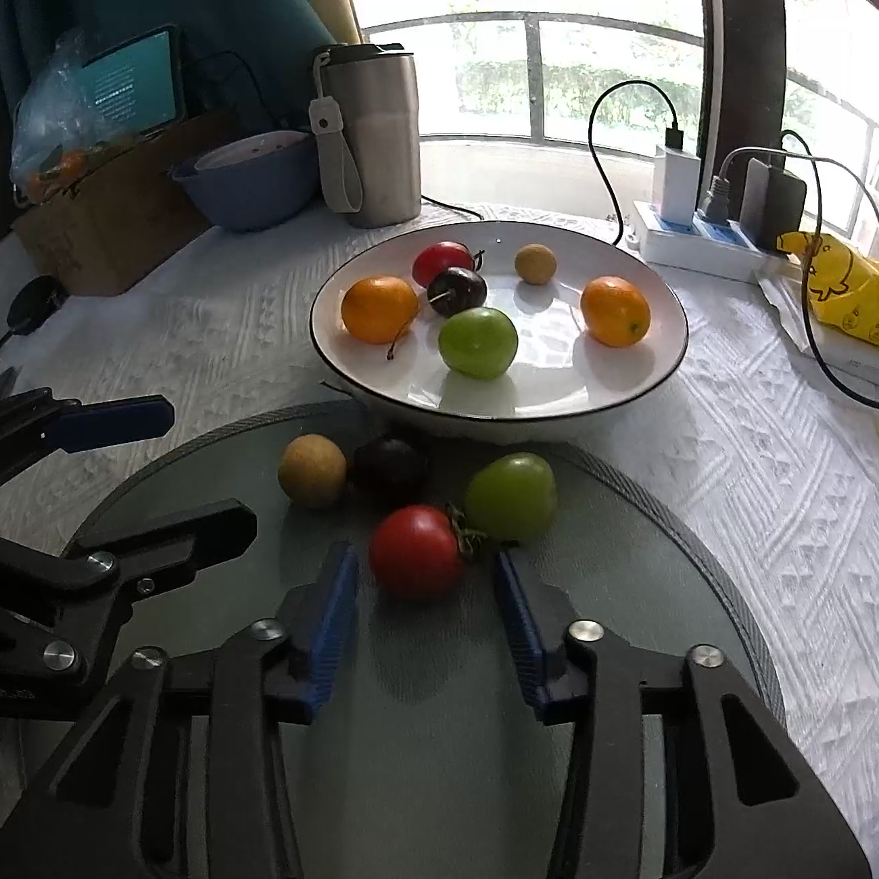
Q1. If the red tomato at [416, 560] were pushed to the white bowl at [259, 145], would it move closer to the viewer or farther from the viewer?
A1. Farther.

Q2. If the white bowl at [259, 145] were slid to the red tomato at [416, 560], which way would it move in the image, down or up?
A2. Down.

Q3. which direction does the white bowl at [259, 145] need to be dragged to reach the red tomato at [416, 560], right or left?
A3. Right.

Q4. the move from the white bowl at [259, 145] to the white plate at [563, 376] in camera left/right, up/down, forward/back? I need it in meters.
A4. 0.242 meters right, then 0.298 meters down, then 0.172 meters back.

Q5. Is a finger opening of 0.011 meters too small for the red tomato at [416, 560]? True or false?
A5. True.

